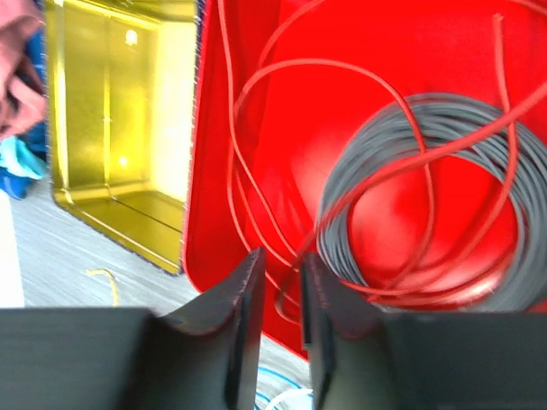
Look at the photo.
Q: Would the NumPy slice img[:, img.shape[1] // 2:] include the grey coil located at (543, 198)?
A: yes
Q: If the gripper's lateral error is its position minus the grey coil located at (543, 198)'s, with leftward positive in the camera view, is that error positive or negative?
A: positive
